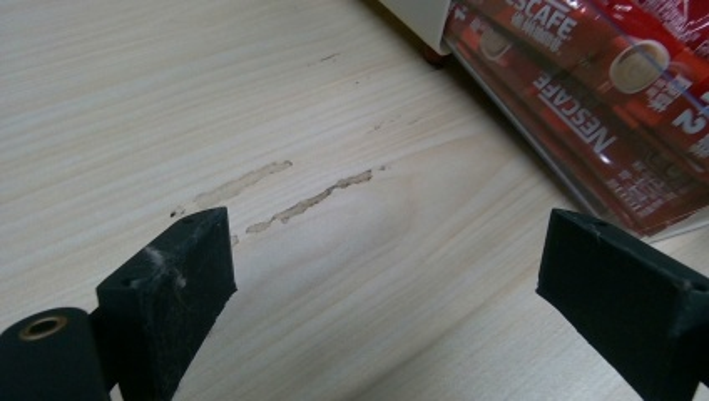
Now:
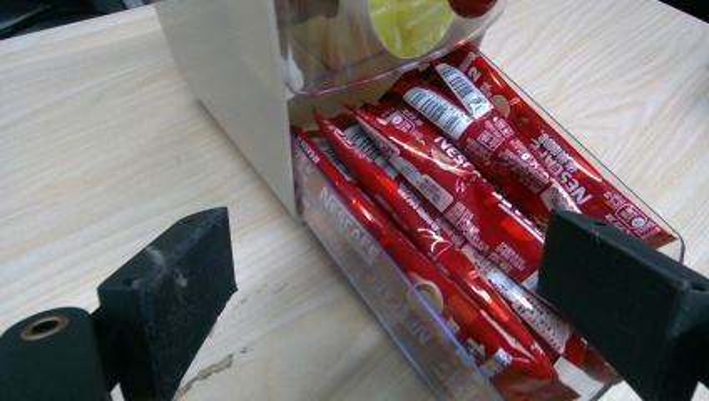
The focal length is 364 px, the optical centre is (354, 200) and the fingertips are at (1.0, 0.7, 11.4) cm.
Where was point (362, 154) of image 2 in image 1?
out of view
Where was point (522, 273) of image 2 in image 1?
out of view
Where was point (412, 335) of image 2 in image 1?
[585, 143]
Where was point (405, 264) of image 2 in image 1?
[615, 28]
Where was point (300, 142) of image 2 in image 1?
out of view
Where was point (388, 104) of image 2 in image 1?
out of view
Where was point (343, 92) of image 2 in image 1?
out of view
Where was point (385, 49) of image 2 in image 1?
out of view
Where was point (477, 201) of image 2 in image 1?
out of view
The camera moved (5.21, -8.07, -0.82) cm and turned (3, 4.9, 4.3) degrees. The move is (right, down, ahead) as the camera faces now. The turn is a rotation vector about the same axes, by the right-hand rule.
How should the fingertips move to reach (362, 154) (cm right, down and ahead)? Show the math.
Match in image 1: out of view, so can't triangulate
Depth ≈ 15.5 cm
Right of the camera = (x − centre x) × depth / focal length = (362 − 354) × 15.5 / 364 = 0.3 cm
Down from the camera = (y − centre y) × depth / focal length = (154 − 200) × 15.5 / 364 = -2.0 cm
Offset = (right, down, depth) − fingertips = (0.3, -2.0, 15.5) − (1.0, 0.7, 11.4) = (-0.7, -2.7, 4.1) cm
Between the fingers? no
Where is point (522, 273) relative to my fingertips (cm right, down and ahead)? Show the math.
Match in image 1: out of view, so can't triangulate
Depth ≈ 14.5 cm
Right of the camera = (x − centre x) × depth / focal length = (522 − 354) × 14.5 / 364 = 6.7 cm
Down from the camera = (y − centre y) × depth / focal length = (273 − 200) × 14.5 / 364 = 2.9 cm
Offset = (right, down, depth) − fingertips = (6.7, 2.9, 14.5) − (1.0, 0.7, 11.4) = (5.7, 2.2, 3.1) cm
Between the fingers? no
